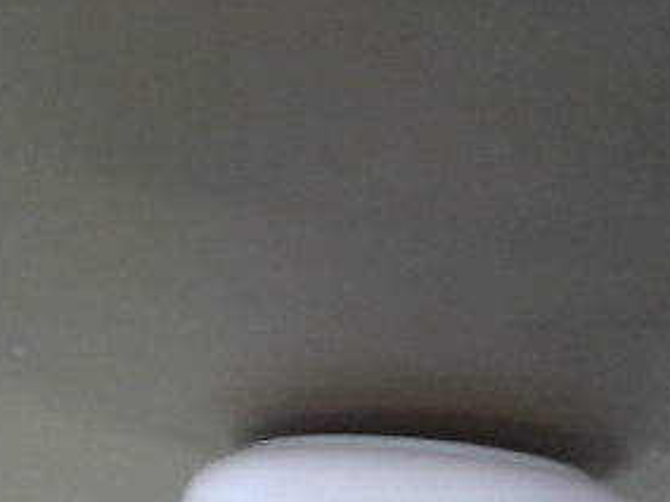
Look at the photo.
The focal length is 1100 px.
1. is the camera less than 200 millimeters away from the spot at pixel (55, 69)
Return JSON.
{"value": true}
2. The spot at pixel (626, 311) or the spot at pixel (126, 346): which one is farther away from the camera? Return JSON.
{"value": "spot at pixel (126, 346)"}
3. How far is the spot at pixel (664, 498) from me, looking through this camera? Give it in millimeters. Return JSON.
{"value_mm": 157}
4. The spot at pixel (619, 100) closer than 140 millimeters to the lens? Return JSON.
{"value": true}
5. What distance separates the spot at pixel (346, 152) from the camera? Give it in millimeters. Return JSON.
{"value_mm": 78}
